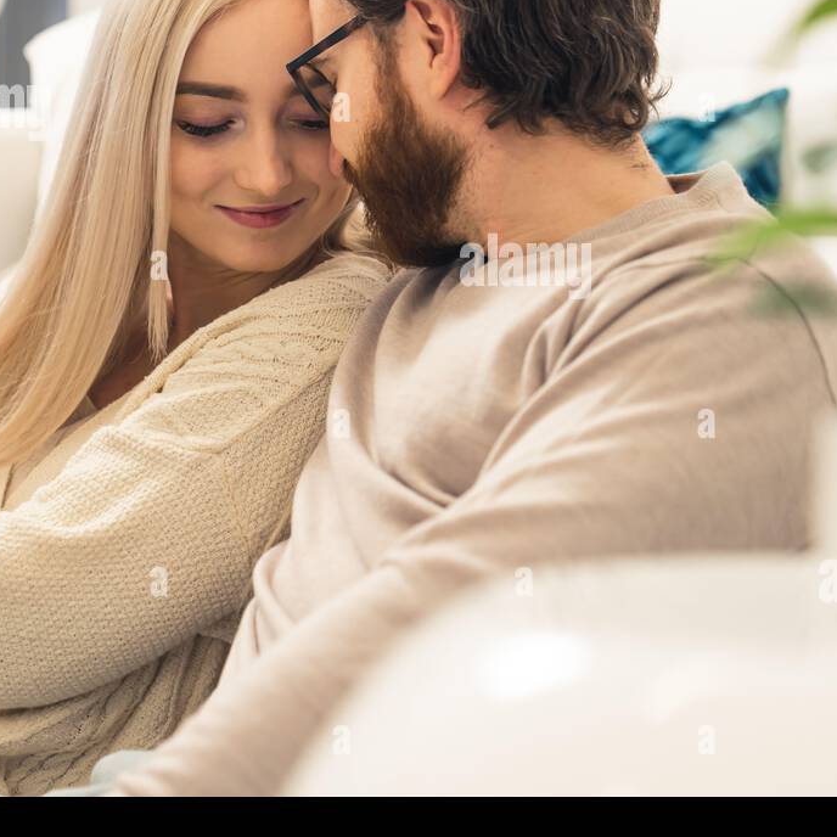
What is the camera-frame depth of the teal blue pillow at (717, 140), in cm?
198.4
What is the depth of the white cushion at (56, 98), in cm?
236.7
